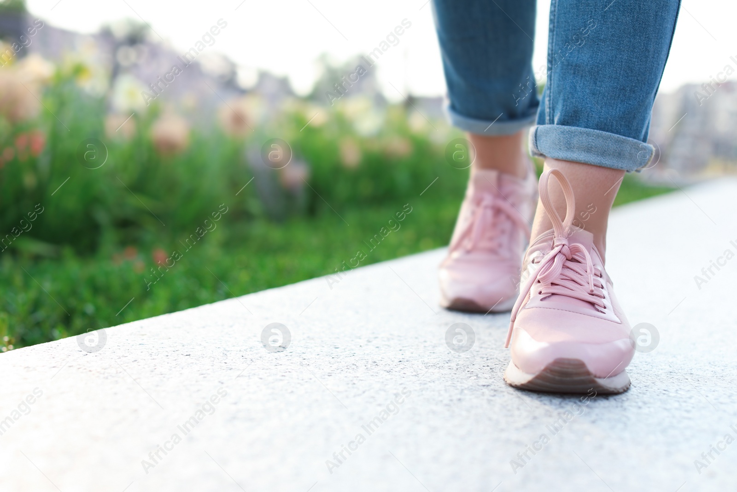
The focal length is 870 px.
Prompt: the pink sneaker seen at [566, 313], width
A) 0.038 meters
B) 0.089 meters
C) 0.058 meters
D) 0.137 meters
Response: B

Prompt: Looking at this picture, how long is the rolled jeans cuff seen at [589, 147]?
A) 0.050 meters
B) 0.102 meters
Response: B

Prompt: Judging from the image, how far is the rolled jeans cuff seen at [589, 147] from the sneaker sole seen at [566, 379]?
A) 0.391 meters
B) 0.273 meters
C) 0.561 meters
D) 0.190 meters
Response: D

